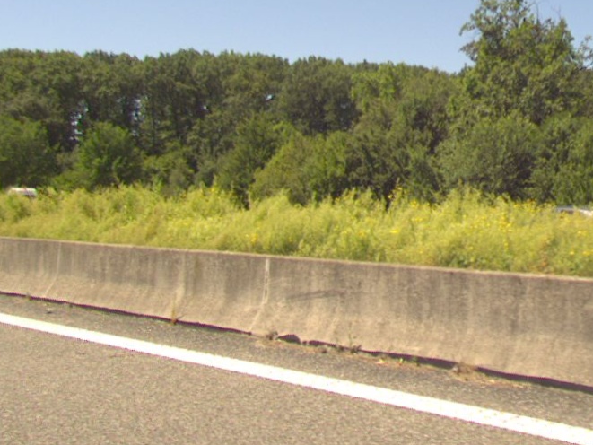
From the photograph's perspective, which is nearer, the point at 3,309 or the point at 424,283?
the point at 424,283

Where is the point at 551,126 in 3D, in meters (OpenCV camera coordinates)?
(14.17, -5.12, 48.00)

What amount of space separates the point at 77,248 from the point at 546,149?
132 ft

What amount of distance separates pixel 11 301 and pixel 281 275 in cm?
528

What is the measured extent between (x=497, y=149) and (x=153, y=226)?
128 ft

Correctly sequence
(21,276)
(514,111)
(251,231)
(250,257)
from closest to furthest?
(250,257) < (251,231) < (21,276) < (514,111)

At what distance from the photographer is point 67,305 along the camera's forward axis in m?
11.7

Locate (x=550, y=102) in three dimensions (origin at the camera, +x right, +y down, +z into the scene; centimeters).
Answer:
(1527, -697, 5198)

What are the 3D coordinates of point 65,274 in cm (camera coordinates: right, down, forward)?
(-291, 64, 1221)

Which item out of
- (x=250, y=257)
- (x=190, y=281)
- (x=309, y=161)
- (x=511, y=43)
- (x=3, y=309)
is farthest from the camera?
(x=309, y=161)

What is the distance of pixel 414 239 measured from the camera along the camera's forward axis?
9643mm

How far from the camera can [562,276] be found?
6.74 meters

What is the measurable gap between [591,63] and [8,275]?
5412 cm

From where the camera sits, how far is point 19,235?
14158 mm

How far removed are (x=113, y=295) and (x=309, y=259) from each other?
3.37 meters

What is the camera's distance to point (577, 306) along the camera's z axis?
636 centimetres

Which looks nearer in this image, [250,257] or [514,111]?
[250,257]

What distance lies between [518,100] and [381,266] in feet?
155

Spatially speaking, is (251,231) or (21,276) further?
(21,276)

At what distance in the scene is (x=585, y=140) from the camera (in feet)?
157

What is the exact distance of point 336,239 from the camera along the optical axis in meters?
9.76

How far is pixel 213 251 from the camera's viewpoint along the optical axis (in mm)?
10496

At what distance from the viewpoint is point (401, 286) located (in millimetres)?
7662
